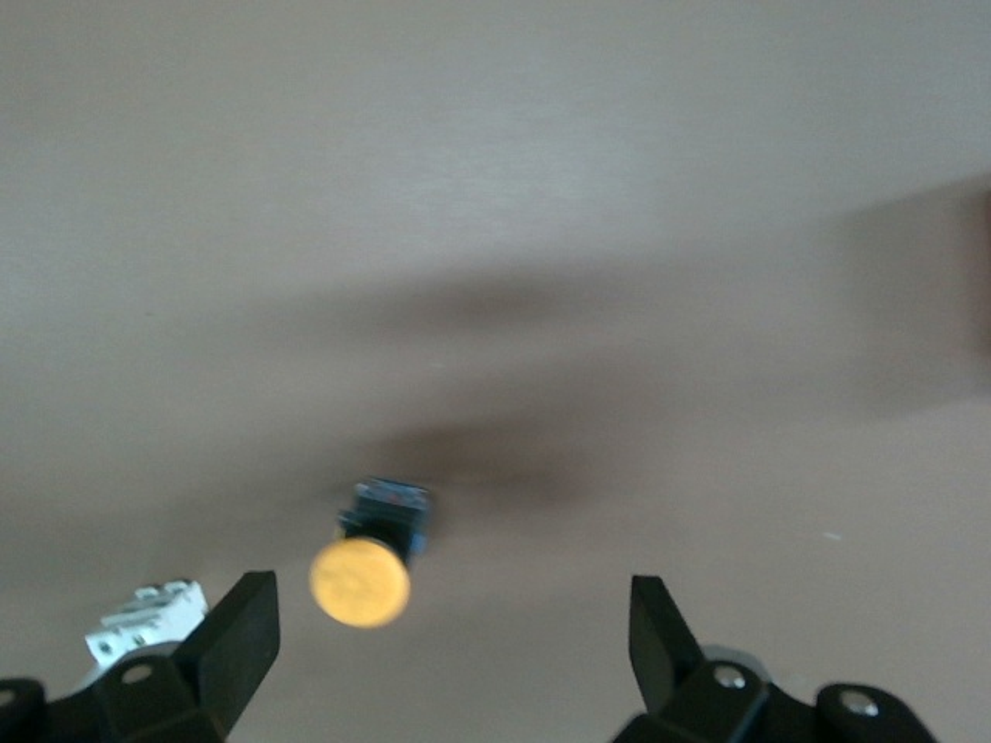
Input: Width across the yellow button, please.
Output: 41 mm
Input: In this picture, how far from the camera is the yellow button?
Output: 247 mm
